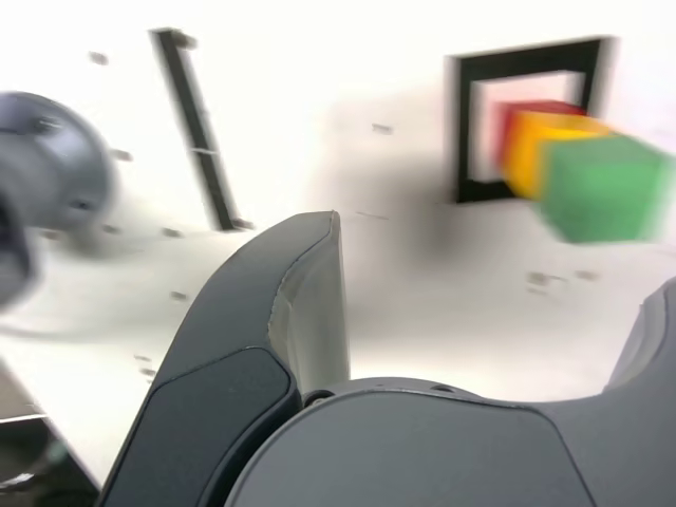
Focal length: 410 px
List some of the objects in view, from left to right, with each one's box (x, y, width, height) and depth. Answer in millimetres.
black strip: [151, 29, 85, 201], 277 mm
black square frame: [447, 37, 165, 166], 259 mm
red cube: [495, 100, 90, 71], 275 mm
yellow cube: [504, 112, 108, 87], 246 mm
green cube: [541, 135, 129, 108], 174 mm

